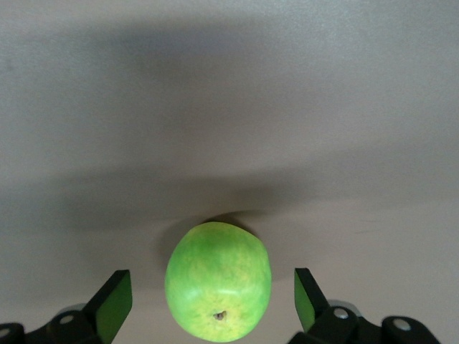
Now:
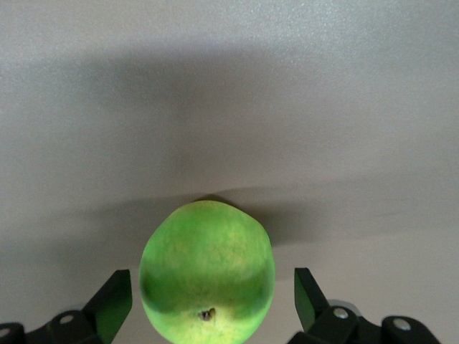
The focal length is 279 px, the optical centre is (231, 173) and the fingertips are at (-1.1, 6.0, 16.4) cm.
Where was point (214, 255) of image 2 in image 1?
[227, 272]
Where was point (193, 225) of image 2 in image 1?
[209, 247]
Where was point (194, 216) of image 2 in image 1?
[209, 238]
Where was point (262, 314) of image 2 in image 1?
[261, 314]
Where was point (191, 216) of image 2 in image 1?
[207, 239]
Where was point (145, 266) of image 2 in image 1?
[172, 278]
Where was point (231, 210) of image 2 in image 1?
[237, 232]
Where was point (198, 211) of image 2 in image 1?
[212, 234]
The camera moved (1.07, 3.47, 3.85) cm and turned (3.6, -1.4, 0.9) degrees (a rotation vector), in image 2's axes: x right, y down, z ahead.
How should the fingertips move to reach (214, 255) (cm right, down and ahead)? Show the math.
Same point in image 1: (227, 272)
Lens distortion: small
With the camera's turn undone = (227, 272) rotated by (-3.6, 1.4, -0.9) degrees = (236, 292)
Disparity in y = 292 − 255 = 37 px
Pixels from centre = 292 − 173 = 119 px
Depth = (focal length × move down − pixels from centre × move ahead) / disparity = (279 × 3.47 − 119 × 3.85) / 37 = (968.13 − 458.15) / 37 = 509.98 / 37 = 13.8 cm
Right of the camera = (x − centre x) × depth / focal length = (214 − 231) × 13.8 / 279 = -0.8 cm
Down from the camera = (y − centre y) × depth / focal length = (255 − 173) × 13.8 / 279 = 4.1 cm
From the fingertips = (right, down, depth) − fingertips = (-0.8, 4.1, 13.8) − (-1.1, 6.0, 16.4) = (0.3, -1.9, -2.6) cm
Is that point where the fingertips would close? no
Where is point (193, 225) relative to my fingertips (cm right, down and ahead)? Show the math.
Same point in image 1: (209, 247)
Lens distortion: small
With the camera's turn undone = (209, 247) rotated by (-3.6, 1.4, -0.9) degrees = (217, 266)
Disparity in y = 266 − 225 = 41 px
Pixels from centre = 266 − 173 = 93 px
Depth = (focal length × move down − pixels from centre × move ahead) / disparity = (279 × 3.47 − 93 × 3.85) / 41 = (968.13 − 358.05) / 41 = 610.08 / 41 = 14.9 cm
Right of the camera = (x − centre x) × depth / focal length = (193 − 231) × 14.9 / 279 = -2.0 cm
Down from the camera = (y − centre y) × depth / focal length = (225 − 173) × 14.9 / 279 = 2.8 cm
From the fingertips = (right, down, depth) − fingertips = (-2.0, 2.8, 14.9) − (-1.1, 6.0, 16.4) = (-0.9, -3.2, -1.5) cm
Is that point where the fingertips would close? no
